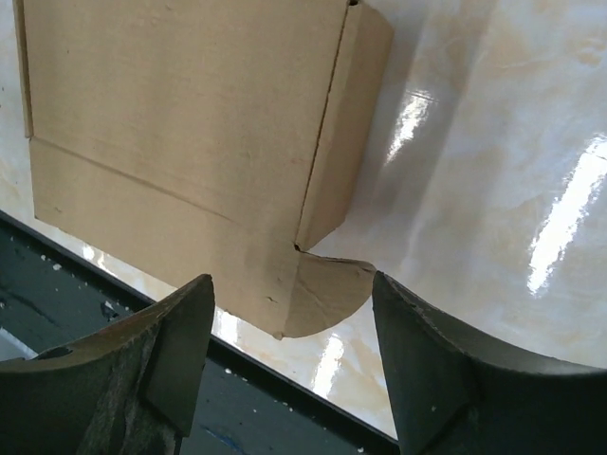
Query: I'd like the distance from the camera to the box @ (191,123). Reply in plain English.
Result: The camera sees the box @ (191,123) at a depth of 0.158 meters.
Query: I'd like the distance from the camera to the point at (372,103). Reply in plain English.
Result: The camera sees the point at (372,103) at a depth of 0.166 meters.
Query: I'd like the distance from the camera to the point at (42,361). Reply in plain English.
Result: The camera sees the point at (42,361) at a depth of 0.066 meters.
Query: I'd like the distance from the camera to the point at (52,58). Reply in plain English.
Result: The camera sees the point at (52,58) at a depth of 0.184 meters.
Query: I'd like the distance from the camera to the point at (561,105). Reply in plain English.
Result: The camera sees the point at (561,105) at a depth of 0.144 meters.
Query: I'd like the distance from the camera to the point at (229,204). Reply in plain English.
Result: The camera sees the point at (229,204) at a depth of 0.161 meters.
